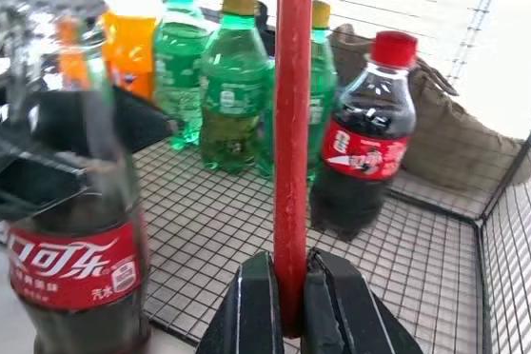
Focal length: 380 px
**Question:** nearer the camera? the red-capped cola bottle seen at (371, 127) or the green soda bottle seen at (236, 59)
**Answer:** red-capped cola bottle

